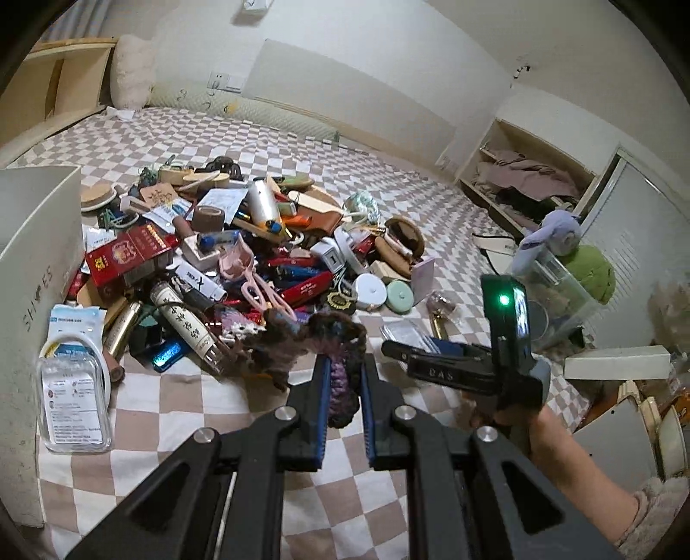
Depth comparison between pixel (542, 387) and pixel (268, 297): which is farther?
Pixel (268, 297)
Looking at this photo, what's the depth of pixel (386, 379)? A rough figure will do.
0.29 meters
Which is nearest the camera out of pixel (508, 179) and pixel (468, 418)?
Pixel (468, 418)
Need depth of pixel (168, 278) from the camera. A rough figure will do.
0.23 meters
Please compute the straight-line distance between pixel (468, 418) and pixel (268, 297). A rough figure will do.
0.29 meters
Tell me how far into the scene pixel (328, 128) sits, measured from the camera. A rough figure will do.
1.05 meters
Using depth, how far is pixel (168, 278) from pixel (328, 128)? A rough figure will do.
1.12 meters
